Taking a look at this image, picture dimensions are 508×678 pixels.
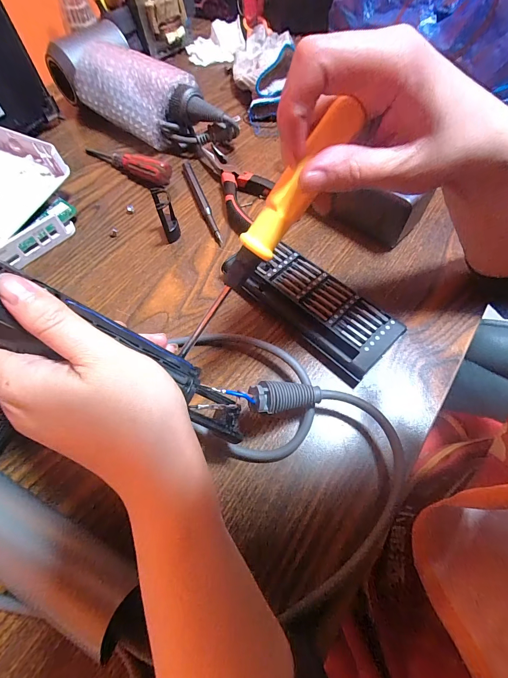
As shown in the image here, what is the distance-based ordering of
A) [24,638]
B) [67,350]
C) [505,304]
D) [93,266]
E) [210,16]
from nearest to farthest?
[67,350] → [24,638] → [505,304] → [93,266] → [210,16]

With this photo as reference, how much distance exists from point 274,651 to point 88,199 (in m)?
0.417

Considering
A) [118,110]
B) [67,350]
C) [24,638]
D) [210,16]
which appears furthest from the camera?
[210,16]

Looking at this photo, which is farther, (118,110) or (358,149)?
(118,110)

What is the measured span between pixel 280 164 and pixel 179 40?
1.127 feet

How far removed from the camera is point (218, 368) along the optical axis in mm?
252

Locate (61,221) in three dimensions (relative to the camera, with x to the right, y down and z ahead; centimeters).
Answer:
(-20.0, -12.2, 32.6)

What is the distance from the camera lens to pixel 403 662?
0.251m

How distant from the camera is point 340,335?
24.9 cm

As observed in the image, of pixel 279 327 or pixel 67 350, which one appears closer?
pixel 67 350

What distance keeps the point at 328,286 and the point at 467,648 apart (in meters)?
0.251

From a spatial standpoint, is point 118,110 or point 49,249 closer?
point 49,249

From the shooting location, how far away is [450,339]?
26.0cm

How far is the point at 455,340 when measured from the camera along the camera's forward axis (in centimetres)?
25.9

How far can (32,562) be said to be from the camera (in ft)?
0.538

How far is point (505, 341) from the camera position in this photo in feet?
1.470

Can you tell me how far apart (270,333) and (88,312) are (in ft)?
0.486

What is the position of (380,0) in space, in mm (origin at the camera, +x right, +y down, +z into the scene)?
(132, -352, 327)

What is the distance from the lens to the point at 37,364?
0.134m

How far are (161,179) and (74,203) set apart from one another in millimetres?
101

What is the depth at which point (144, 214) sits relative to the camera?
0.343 m

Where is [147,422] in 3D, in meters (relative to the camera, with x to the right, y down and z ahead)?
(-0.046, 0.035, 0.134)

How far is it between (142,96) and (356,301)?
349mm
